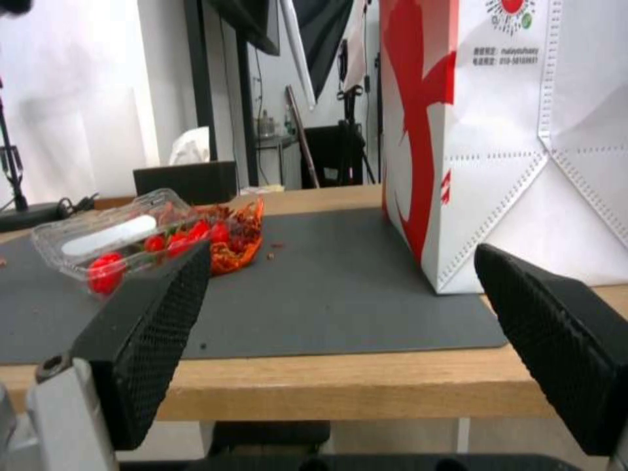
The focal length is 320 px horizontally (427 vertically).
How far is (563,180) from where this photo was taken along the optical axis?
0.272 metres

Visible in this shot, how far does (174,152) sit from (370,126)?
6.870 ft

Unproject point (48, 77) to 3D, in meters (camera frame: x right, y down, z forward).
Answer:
(-0.723, -0.327, 0.851)

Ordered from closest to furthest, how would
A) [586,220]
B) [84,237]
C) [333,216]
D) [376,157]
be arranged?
[586,220], [84,237], [333,216], [376,157]

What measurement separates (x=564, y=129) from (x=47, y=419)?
1.131 ft

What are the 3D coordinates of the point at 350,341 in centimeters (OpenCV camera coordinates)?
(2.8, 6.0, 24.6)

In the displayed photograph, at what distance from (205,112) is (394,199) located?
2.428ft

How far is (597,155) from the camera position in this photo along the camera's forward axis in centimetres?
26.6

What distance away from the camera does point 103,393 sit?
0.068 m

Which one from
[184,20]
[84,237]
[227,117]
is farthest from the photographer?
[227,117]

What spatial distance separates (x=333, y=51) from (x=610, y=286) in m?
1.266

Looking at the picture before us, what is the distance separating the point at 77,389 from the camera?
0.204 feet

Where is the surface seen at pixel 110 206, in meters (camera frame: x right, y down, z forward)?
(-0.551, -0.065, 0.849)

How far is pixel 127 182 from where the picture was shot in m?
0.858

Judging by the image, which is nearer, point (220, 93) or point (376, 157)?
point (220, 93)

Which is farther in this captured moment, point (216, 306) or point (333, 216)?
point (333, 216)

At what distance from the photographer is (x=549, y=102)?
26.1 centimetres

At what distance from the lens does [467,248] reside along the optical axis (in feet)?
0.928

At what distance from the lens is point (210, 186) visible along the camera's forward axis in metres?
0.781

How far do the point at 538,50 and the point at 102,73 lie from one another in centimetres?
96.6

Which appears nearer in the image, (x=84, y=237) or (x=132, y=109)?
(x=84, y=237)

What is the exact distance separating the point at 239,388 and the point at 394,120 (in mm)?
284

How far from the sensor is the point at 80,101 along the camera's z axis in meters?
0.854
